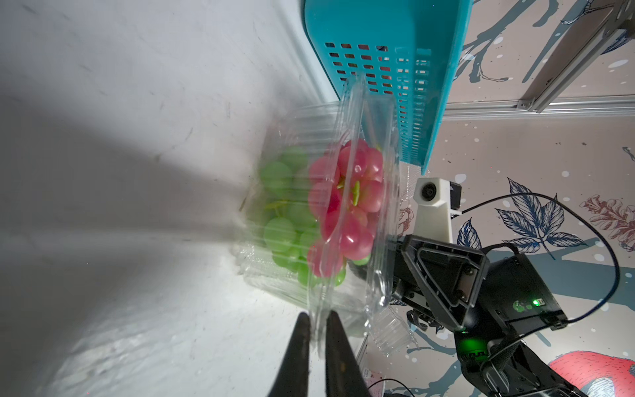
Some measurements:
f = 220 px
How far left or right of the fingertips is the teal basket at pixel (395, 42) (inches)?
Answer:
2.0 inches right.
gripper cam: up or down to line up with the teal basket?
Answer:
Up.
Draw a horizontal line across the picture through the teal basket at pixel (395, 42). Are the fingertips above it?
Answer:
No.
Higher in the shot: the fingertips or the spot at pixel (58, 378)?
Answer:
The fingertips.
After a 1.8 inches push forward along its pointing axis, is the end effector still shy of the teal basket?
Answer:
Yes.
